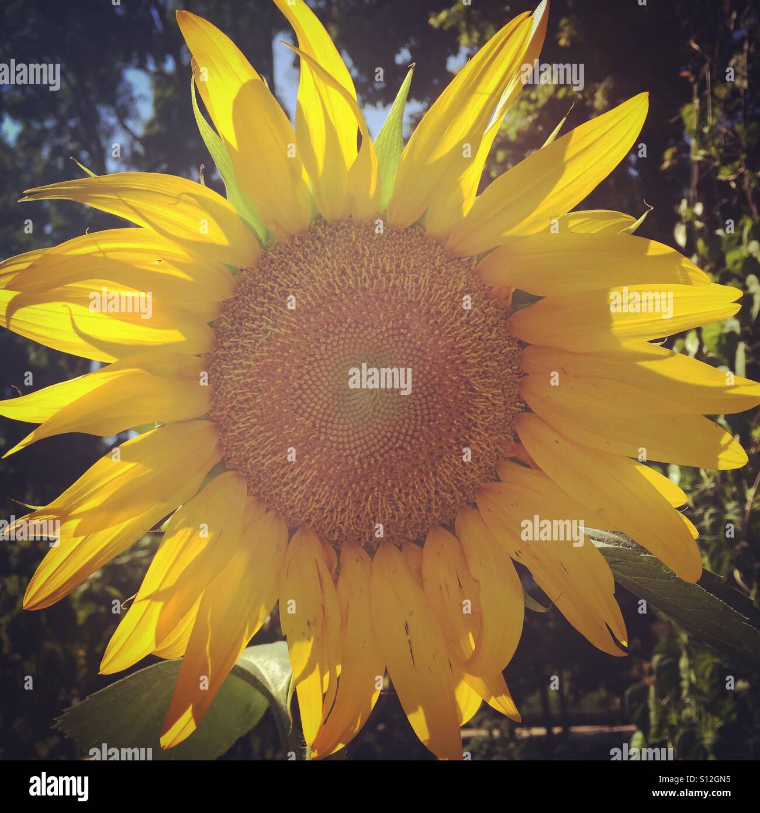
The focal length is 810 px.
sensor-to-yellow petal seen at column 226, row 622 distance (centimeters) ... 28
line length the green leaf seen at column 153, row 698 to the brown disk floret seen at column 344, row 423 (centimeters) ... 13
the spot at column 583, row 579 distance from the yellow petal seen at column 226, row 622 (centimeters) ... 12
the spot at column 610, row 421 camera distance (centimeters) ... 28
